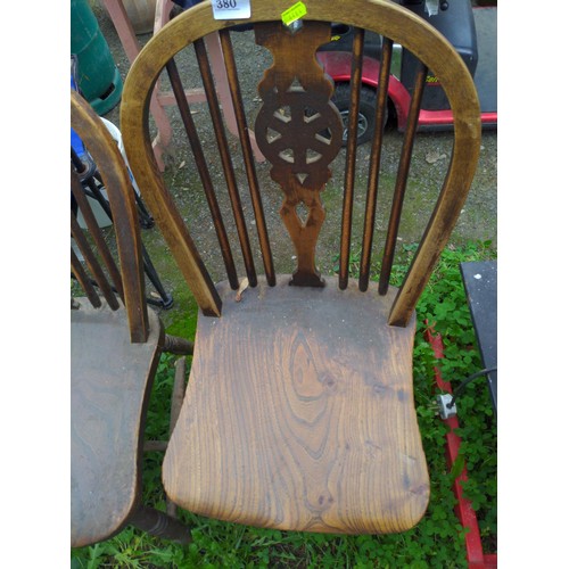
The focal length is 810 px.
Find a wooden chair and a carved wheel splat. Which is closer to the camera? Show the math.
Wooden chair: pixel (112, 357), depth ≈ 130.4 cm
Carved wheel splat: pixel (298, 133), depth ≈ 109.0 cm
Depths: 109.0 < 130.4
Answer: carved wheel splat
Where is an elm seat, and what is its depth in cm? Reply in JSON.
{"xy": [302, 413], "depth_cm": 121.1}
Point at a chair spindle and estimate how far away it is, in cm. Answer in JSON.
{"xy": [351, 157], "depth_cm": 110.3}
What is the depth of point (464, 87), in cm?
98.7
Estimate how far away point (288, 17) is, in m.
0.958
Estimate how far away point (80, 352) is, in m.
1.318
